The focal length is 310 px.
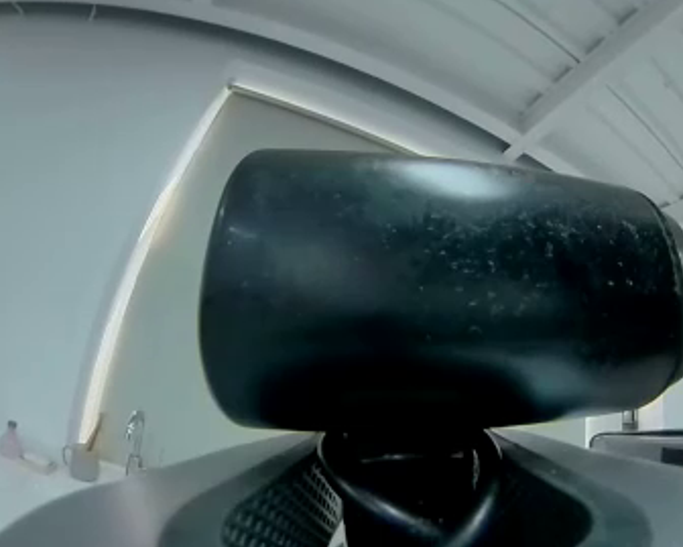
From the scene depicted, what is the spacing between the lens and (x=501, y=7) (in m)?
1.13

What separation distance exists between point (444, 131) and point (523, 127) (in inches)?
20.90

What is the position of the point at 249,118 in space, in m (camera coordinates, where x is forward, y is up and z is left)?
(1.557, 0.811, 0.511)

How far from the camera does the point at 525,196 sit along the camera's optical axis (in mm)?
74

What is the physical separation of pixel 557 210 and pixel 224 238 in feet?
0.29

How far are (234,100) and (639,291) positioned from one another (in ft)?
6.24

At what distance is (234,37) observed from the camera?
1494mm

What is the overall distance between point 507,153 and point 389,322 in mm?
2184

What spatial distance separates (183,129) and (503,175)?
1.59m

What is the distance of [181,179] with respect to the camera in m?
1.36

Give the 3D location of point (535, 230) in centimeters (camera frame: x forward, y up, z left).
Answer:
(6.9, 1.2, -5.0)

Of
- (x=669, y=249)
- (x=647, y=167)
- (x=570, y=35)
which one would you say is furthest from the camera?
(x=647, y=167)

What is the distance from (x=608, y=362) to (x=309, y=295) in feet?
0.28

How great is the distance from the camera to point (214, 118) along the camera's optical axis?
1.50 m

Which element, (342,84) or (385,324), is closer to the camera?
(385,324)

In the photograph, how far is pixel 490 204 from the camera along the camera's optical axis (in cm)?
7.3

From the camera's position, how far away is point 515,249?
6.8cm

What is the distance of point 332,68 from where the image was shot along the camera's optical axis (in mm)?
1617

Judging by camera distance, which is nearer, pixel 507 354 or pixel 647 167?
pixel 507 354

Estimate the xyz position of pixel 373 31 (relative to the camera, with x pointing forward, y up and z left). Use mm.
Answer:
(1450, 1338, -116)

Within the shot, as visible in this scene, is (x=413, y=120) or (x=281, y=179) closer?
(x=281, y=179)

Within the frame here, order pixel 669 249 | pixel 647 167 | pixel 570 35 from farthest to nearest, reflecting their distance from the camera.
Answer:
pixel 647 167, pixel 570 35, pixel 669 249

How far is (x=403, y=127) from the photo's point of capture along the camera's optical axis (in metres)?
1.66
